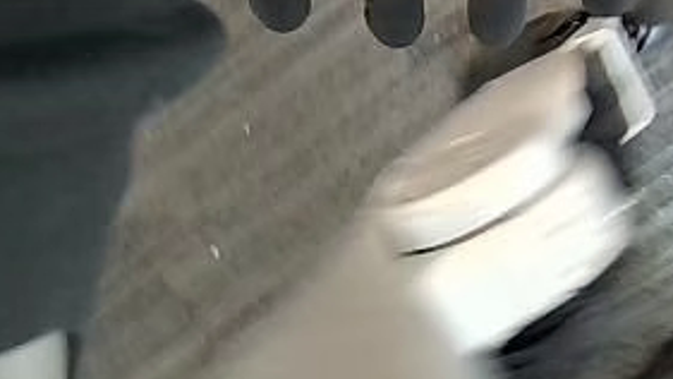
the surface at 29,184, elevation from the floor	22.6 in.
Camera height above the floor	25.1 in.
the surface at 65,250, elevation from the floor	22.4 in.
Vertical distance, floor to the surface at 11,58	22.8 in.
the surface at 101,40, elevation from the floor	22.6 in.
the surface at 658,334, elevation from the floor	0.0 in.
